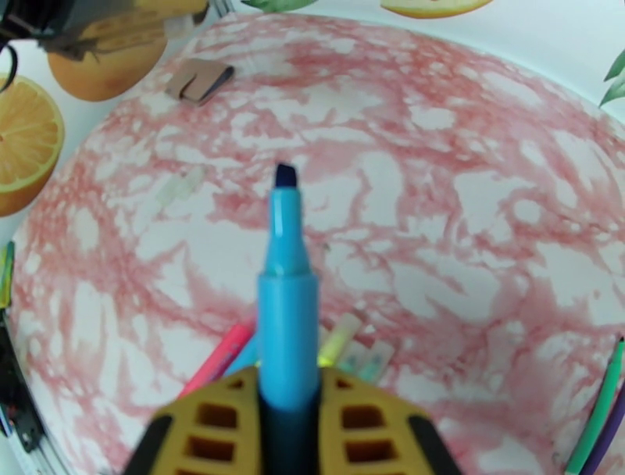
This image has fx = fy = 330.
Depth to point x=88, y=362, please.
approx. 25.5 cm
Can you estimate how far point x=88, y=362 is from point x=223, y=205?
approx. 21.6 cm
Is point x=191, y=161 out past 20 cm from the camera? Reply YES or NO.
YES
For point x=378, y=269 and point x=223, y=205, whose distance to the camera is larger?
point x=223, y=205
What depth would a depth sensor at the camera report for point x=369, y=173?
approx. 28.1 cm
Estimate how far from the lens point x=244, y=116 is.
approx. 36.3 cm
